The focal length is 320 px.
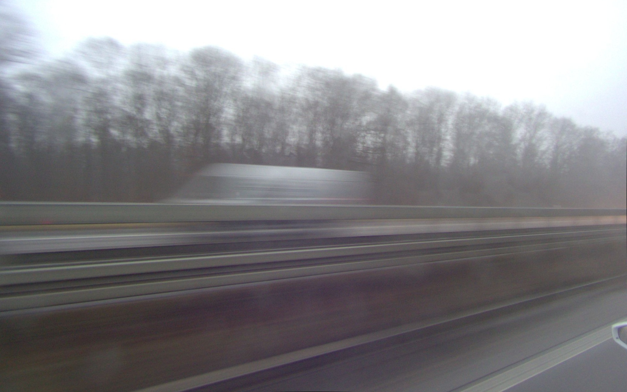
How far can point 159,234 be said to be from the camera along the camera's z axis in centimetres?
344

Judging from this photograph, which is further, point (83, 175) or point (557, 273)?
point (557, 273)

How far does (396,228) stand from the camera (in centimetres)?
507

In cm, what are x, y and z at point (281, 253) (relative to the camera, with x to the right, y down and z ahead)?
(-40, 61, 371)

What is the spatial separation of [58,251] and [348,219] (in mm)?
3266

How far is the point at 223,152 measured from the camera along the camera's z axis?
3791 cm

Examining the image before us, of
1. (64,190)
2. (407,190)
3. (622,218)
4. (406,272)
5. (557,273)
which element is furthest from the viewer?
(407,190)

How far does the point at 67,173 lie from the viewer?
2.91 meters

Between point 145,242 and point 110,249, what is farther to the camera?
point 145,242

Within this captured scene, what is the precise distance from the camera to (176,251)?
146 inches

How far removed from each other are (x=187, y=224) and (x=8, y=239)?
1.42 metres

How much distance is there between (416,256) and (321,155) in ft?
126

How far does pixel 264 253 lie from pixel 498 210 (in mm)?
4912

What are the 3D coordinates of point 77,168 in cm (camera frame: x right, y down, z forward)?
(-222, -27, 300)

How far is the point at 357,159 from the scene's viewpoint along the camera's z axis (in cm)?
4723

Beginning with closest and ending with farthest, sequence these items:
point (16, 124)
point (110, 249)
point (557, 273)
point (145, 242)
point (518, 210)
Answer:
1. point (110, 249)
2. point (145, 242)
3. point (557, 273)
4. point (518, 210)
5. point (16, 124)

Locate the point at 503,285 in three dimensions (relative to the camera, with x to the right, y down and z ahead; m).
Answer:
(2.91, 1.29, 5.00)

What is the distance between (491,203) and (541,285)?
1.59 metres

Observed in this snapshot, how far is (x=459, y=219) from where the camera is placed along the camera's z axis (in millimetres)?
5891

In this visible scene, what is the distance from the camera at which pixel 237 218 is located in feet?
11.9

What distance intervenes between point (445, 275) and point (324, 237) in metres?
2.31

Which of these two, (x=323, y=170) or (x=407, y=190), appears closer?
(x=323, y=170)

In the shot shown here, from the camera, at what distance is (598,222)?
9.38 meters
